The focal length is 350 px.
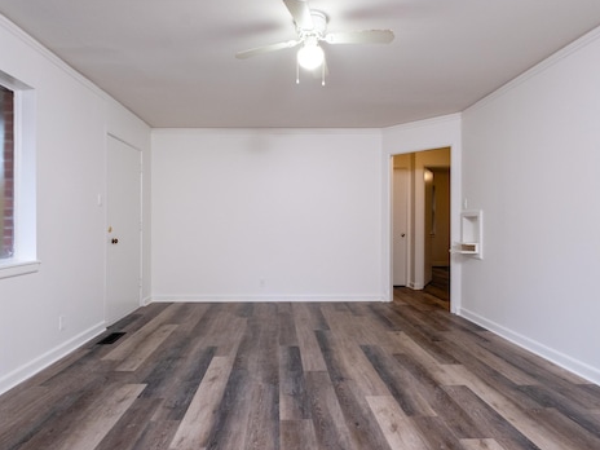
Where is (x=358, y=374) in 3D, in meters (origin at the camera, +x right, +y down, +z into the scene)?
(0.44, 1.12, 2.60)

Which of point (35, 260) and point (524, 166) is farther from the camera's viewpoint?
point (524, 166)

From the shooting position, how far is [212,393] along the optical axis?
2.27m

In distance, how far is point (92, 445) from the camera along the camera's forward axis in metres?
1.72

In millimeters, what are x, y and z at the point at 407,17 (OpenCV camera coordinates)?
(719, -1386, 2379)

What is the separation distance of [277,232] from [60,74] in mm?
3060

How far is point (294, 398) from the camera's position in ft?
7.28

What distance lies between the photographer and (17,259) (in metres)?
2.55

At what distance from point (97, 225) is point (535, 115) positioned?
14.0 feet

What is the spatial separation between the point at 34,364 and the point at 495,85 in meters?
4.74

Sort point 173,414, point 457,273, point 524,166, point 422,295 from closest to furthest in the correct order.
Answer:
point 173,414 → point 524,166 → point 457,273 → point 422,295

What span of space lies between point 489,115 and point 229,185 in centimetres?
333

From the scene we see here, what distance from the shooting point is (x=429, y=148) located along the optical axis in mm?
4747

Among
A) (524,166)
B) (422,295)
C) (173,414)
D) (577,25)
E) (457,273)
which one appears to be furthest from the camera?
(422,295)

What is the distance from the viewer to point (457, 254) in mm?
4416

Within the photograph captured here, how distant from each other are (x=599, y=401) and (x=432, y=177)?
257 inches

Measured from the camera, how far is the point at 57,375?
8.20 feet

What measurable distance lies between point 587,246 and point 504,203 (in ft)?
3.32

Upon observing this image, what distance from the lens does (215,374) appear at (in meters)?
2.57

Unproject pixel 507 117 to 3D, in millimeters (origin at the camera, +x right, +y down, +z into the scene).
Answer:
(2048, -1063, 3530)

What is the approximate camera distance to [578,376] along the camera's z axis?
8.59 ft

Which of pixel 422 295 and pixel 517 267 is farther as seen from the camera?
pixel 422 295

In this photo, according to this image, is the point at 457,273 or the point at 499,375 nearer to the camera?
the point at 499,375
